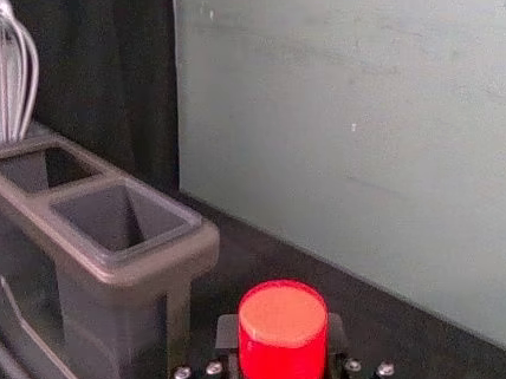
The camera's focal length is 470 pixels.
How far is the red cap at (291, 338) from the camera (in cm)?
13.1
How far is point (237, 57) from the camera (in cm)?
86.8
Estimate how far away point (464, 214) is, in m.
0.675
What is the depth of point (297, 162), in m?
0.846
